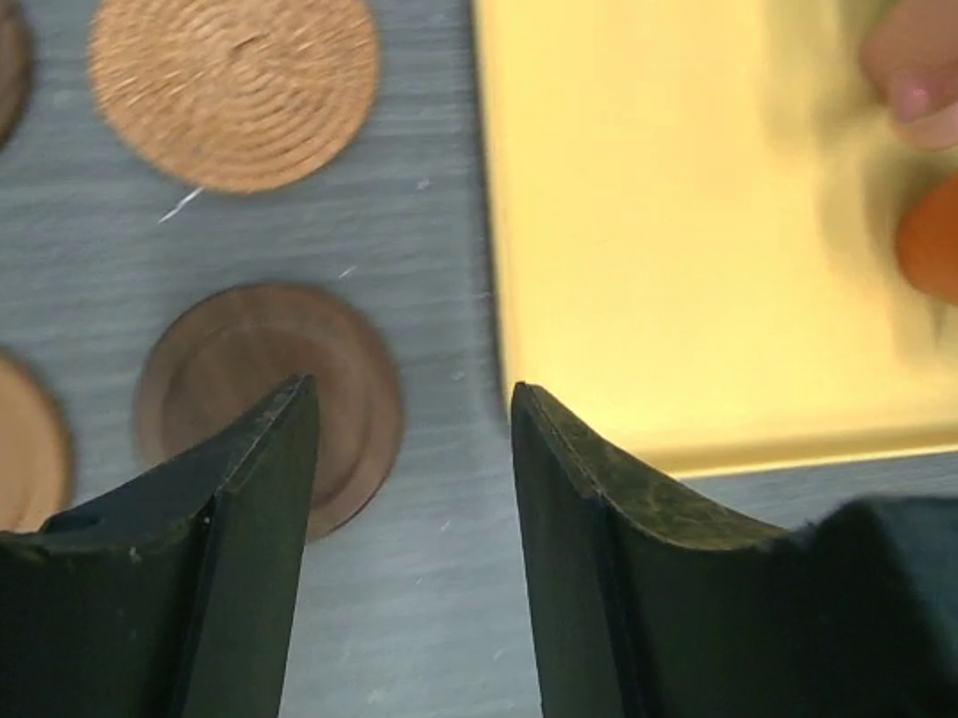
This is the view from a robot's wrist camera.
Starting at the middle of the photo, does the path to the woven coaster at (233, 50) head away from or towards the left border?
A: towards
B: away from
A
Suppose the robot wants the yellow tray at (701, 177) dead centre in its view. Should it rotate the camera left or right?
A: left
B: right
B
